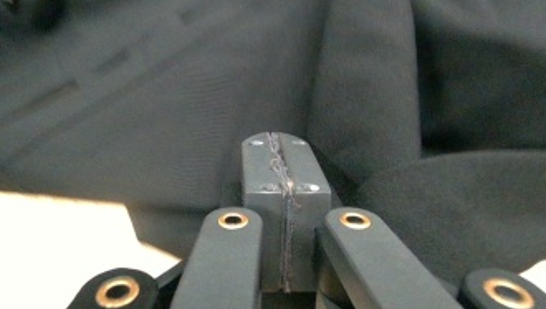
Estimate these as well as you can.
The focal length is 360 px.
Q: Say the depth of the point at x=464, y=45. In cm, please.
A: 16.7 cm
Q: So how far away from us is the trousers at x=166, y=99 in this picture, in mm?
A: 166 mm
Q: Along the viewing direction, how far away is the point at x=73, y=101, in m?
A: 0.164 m
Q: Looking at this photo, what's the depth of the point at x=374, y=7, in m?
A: 0.168 m
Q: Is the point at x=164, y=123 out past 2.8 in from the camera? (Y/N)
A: Y
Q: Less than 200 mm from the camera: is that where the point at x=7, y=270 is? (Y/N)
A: Y
